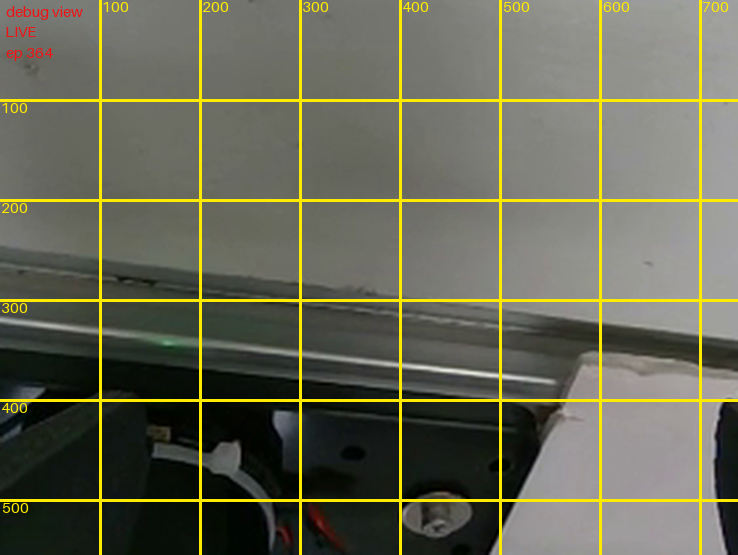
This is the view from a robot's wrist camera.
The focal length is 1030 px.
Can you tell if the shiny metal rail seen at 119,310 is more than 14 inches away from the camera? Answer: no
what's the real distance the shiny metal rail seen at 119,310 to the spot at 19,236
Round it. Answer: Somewhere around 1 inch.
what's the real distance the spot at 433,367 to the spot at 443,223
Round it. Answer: Best guess: 2 inches.
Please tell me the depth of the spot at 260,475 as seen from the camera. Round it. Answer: It's about 10 inches away.
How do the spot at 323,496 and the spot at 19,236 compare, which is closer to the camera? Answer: Looks like the spot at 19,236.
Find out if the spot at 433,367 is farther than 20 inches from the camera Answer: no
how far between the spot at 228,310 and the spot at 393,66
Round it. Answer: They're about 3 inches apart.
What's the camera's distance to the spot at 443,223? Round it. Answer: That's 9 inches.
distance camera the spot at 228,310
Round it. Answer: Approximately 10 inches.
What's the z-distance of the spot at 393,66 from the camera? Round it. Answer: 8 inches or so.
